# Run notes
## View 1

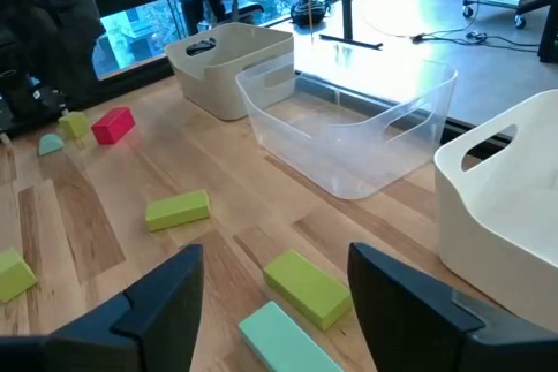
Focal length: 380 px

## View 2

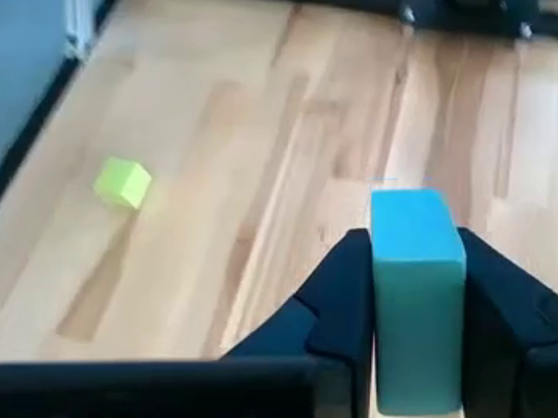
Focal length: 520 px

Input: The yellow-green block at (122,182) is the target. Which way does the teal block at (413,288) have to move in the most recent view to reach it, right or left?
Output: Left.
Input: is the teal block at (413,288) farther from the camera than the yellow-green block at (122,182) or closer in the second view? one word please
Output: Closer.
